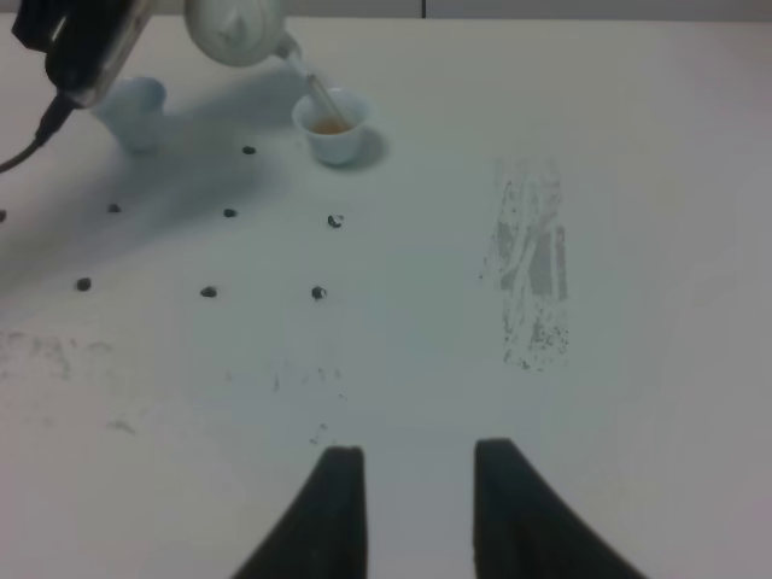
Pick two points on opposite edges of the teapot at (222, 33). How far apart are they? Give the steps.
Real span ≈ 6.5 cm
Opposite edges: (189, 33), (285, 33)
Apparent span = 285 - 189 = 96 px
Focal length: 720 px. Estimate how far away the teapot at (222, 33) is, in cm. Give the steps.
Distance = focal length × real span / apparent span = 720 × 6.5 / 96 = 48.8 cm
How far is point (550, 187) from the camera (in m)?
0.536
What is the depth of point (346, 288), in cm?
48.4
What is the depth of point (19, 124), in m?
0.621
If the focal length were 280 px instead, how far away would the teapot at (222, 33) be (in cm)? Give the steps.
Distance = focal length × real span / apparent span = 280 × 6.5 / 96 = 19.0 cm
